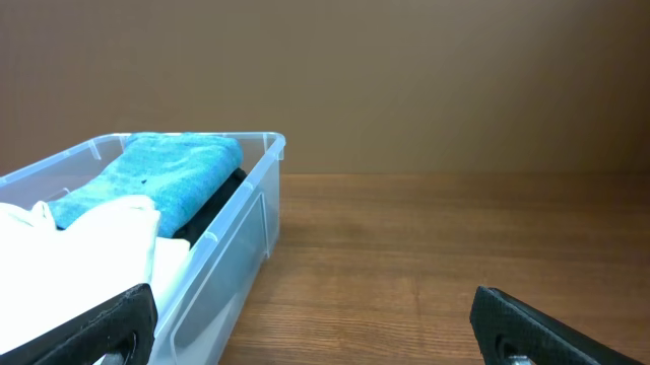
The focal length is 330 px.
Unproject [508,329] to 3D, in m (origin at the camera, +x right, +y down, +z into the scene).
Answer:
(0.046, 0.036, 0.080)

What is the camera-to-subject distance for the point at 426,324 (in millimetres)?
314

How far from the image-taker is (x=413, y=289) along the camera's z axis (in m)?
0.356

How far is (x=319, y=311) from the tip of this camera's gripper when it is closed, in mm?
258

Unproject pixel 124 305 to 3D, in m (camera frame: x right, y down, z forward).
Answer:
(-0.047, 0.030, 0.078)

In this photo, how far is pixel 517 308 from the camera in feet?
0.254

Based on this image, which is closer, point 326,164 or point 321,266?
point 321,266

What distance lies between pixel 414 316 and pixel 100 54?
651 millimetres

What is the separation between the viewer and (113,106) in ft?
2.028

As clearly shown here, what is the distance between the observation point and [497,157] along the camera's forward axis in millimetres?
604

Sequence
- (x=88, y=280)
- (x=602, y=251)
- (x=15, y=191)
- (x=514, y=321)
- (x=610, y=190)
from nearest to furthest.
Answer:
(x=514, y=321) < (x=88, y=280) < (x=15, y=191) < (x=602, y=251) < (x=610, y=190)

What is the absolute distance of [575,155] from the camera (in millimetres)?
591

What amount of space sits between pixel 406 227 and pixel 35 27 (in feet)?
2.308

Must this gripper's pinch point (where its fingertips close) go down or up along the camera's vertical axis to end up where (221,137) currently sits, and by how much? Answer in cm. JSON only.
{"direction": "up", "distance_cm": 9.0}

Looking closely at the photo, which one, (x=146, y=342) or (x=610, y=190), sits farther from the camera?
(x=610, y=190)

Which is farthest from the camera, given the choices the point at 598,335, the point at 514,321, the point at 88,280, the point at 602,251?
the point at 602,251

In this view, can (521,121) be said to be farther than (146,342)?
Yes

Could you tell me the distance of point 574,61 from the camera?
521 mm

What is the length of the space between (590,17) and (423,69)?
0.250m

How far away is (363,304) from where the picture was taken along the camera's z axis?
33.9cm

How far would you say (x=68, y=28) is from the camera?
1.836 feet

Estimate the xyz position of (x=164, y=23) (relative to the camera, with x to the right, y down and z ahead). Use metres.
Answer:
(-0.263, -0.263, 0.544)

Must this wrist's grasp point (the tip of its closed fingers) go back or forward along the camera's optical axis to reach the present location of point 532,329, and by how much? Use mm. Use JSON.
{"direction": "back", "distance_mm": 23}

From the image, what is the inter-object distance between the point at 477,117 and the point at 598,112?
0.648 ft

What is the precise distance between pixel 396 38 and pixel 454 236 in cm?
32.2

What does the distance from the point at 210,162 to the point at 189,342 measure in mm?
209

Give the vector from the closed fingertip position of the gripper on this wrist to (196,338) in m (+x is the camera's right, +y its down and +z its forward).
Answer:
(-0.086, 0.073, 0.129)
